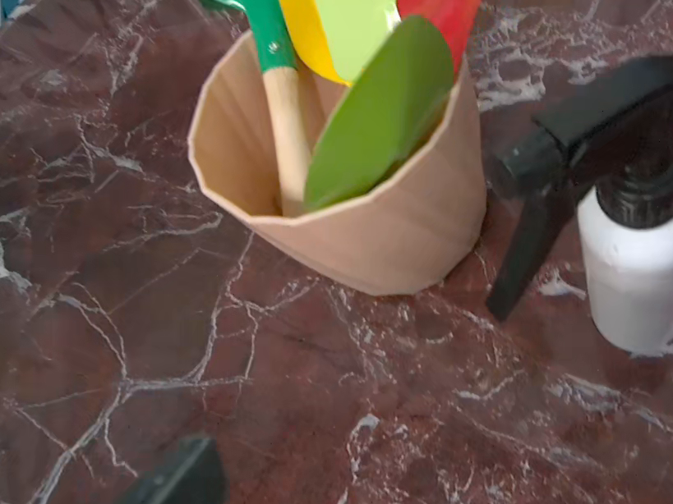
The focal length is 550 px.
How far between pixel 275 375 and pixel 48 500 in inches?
5.48

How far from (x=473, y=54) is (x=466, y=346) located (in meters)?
0.207

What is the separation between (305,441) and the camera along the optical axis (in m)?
0.332

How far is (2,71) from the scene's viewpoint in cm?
64.3

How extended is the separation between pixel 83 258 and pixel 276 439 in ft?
0.708

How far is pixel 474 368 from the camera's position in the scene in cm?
30.4

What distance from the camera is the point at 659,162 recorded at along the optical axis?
15.6 centimetres

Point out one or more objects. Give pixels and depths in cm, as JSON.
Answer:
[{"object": "white spray bottle", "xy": [641, 261], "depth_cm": 18.6}]

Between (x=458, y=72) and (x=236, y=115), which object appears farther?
(x=236, y=115)

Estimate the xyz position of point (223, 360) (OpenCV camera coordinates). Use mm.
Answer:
(-62, 57, 376)

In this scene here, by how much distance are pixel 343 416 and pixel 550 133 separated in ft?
0.757

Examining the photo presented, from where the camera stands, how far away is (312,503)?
31.7 cm

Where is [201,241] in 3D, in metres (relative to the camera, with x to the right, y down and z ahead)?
(-0.087, -0.011, 0.426)

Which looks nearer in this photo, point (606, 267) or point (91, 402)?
point (606, 267)

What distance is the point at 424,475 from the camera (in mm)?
297

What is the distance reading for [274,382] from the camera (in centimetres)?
35.5

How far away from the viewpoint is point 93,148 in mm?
524

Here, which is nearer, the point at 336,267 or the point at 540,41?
the point at 336,267
